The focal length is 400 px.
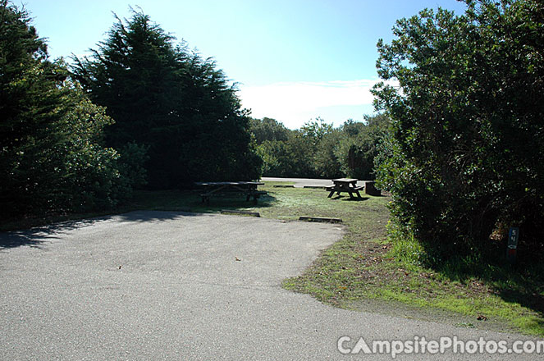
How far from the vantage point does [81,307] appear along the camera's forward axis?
14.2ft

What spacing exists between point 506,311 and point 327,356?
2380mm

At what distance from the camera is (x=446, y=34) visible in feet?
25.1

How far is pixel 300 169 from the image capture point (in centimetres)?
3797

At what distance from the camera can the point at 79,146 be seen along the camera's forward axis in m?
11.9

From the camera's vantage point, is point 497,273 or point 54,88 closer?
point 497,273

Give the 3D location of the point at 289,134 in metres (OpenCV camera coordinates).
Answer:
(2.81, -7.55, 65.31)

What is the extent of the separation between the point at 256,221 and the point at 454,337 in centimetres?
727

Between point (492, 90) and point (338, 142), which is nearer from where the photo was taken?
point (492, 90)

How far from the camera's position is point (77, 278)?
17.7ft

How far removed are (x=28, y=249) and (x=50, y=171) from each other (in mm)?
4322

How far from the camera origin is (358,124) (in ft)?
223

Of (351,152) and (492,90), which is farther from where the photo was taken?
(351,152)

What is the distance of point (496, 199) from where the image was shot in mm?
6015

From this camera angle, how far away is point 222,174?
66.7 ft

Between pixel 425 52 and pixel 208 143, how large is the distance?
40.6 ft

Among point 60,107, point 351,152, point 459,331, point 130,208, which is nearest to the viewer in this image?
point 459,331

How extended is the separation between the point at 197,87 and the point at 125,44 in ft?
12.6

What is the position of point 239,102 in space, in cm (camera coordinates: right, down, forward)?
(-170, -407, 2085)

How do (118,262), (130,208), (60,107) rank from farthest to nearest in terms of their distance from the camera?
(130,208), (60,107), (118,262)

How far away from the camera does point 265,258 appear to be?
6707 millimetres

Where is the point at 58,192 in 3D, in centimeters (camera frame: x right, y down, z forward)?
(-601, 33, 1141)

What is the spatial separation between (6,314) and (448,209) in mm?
5957
